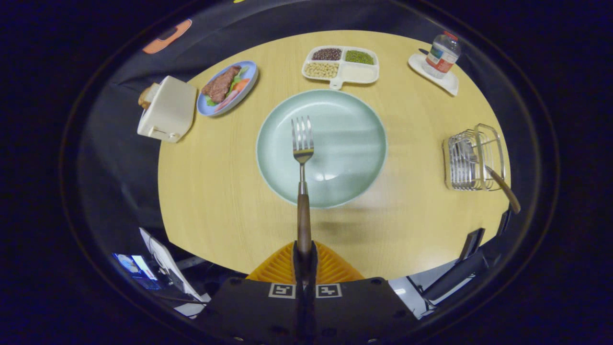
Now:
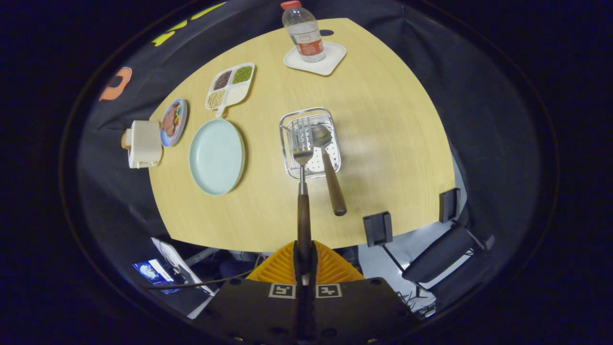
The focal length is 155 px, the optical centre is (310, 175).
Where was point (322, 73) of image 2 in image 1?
[449, 91]
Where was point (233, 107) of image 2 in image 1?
[352, 86]
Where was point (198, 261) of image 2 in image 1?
[192, 265]
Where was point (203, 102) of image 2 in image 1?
[290, 70]
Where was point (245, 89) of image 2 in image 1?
[371, 72]
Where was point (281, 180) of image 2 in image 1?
[422, 193]
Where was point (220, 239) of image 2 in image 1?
hidden
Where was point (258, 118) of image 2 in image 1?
[395, 110]
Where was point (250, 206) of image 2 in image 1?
[367, 226]
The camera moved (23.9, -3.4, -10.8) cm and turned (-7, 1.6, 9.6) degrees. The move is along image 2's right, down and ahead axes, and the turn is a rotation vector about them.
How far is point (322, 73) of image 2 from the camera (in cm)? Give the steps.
Same point in image 1: (449, 91)
Lens distortion: too large to triangulate
Estimated depth ≈ 27.1 cm
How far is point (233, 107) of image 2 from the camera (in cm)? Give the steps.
Same point in image 1: (352, 86)
Lens distortion: too large to triangulate
Estimated depth ≈ 32.7 cm
